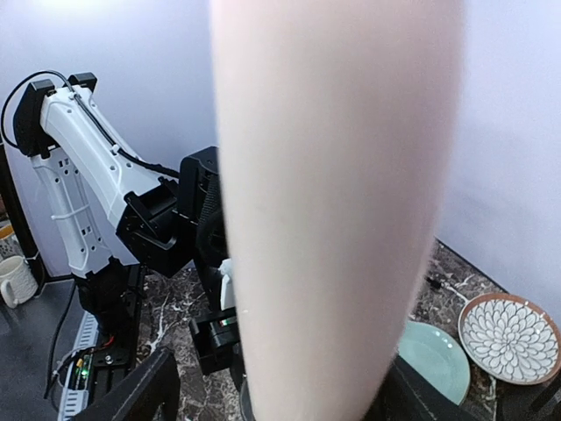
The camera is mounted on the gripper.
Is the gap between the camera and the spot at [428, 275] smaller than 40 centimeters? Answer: no
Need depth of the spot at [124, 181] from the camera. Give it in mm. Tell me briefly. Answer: Relative to the camera, the spot at [124, 181] sits at a depth of 260 millimeters.
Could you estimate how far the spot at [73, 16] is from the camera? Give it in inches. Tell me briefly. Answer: The camera is separated from the spot at [73, 16] by 16.9 inches.
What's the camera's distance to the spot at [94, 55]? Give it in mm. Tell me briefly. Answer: The spot at [94, 55] lies at roughly 480 millimeters from the camera.
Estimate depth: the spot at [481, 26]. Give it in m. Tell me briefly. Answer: The spot at [481, 26] is at a depth of 0.433 meters.
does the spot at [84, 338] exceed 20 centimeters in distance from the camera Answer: yes
